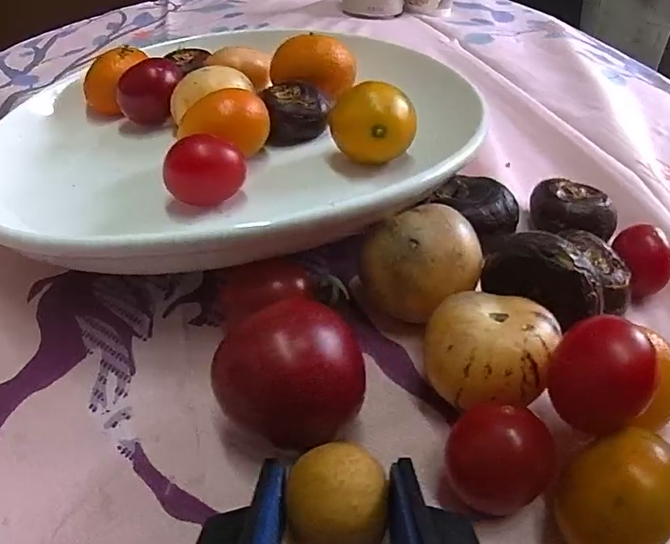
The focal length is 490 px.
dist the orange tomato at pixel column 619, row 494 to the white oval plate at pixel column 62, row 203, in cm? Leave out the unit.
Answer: 23.5
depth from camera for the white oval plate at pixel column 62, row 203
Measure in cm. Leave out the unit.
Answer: 20.1
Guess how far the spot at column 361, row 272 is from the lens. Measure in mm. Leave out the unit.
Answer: 159
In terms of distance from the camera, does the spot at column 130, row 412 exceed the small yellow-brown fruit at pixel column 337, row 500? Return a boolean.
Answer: True
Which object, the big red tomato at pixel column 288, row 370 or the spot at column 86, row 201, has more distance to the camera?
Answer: spot at column 86, row 201
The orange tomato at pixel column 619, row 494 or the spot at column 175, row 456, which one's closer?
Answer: orange tomato at pixel column 619, row 494
